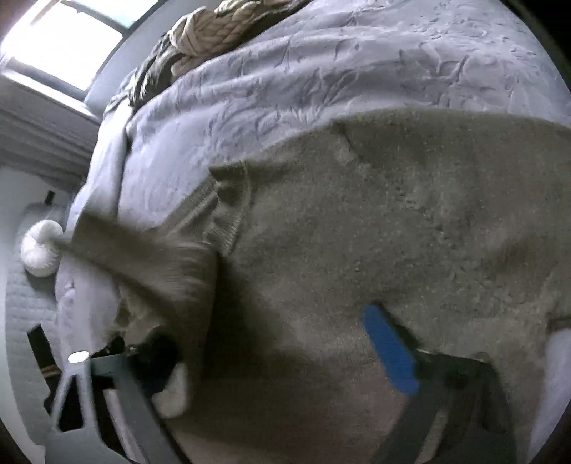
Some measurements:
[request] Out of the lilac bedspread located at (321,71) and the brown-grey knitted garment located at (375,221), which is closer in?
1: the brown-grey knitted garment
2: the lilac bedspread
[reply] 1
[request] From this vantage point, how far off is the spot at pixel (321,372)?
1: 6.1cm
2: 11.7cm
[reply] 2
[request] How far is the lilac bedspread located at (321,71) away from the brown-grey knitted garment located at (375,221)?
1: 7.7cm
2: 14.5cm
3: 27.1cm
4: 4.1cm
[reply] 2
[request] Guess how far the spot at pixel (368,409) is from the lens.
1: 16.2cm
2: 46.5cm
3: 27.4cm
4: 9.5cm
[reply] 4
[request] Say the depth of the spot at pixel (361,388).
1: 5.7cm
2: 3.1cm
3: 18.3cm
4: 10.2cm
[reply] 4
[request] How far is the spot at pixel (425,152) to the spot at pixel (368,409)?
1: 8.2cm
2: 4.1cm
3: 16.4cm
4: 2.0cm
[reply] 3
[request] What's the distance to the spot at pixel (324,278) from the camera position?
1: 25.1cm
2: 13.1cm
[reply] 2
